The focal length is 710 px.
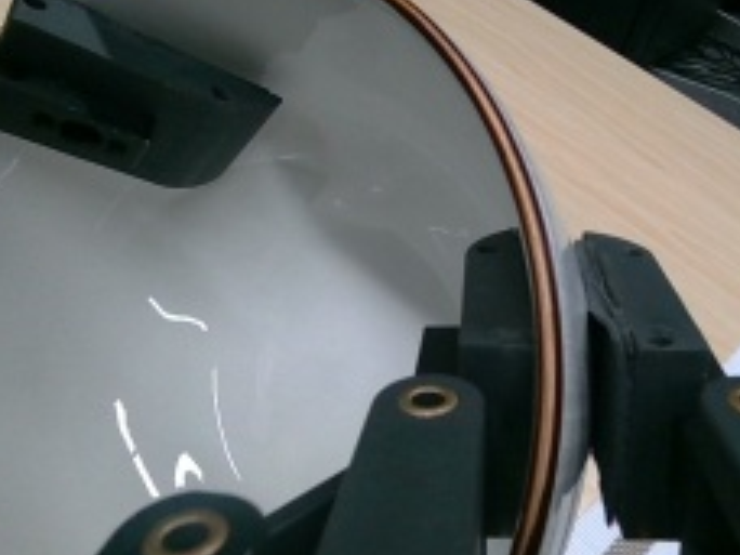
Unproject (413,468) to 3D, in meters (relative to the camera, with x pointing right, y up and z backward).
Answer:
(0.004, -0.016, -0.059)

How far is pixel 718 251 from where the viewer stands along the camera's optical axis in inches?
15.29

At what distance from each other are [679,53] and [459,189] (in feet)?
7.092

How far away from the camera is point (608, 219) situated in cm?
39.3

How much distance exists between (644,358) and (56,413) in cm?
13.3

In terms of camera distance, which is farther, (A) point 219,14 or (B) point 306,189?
(B) point 306,189

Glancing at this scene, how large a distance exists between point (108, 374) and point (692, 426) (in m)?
0.135

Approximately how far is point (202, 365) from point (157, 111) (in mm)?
78

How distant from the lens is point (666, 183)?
1.403ft

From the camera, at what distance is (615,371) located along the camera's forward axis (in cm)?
7.3

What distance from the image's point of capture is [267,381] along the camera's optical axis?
16.1cm

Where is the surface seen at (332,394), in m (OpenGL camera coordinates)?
(-0.007, -0.024, -0.148)

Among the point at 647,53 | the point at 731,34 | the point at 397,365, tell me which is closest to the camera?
the point at 397,365

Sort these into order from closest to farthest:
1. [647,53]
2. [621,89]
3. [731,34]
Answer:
[621,89] → [647,53] → [731,34]

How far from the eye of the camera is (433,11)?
537 mm

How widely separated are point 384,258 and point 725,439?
0.089 m

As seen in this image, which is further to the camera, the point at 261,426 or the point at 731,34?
the point at 731,34

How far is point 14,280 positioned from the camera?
159 mm

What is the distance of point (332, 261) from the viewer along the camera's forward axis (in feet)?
0.497

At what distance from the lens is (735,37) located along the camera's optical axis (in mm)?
2071

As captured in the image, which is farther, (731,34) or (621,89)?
(731,34)

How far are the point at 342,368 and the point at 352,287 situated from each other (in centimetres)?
1.7

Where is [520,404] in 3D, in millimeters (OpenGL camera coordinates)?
(16, -13, -74)
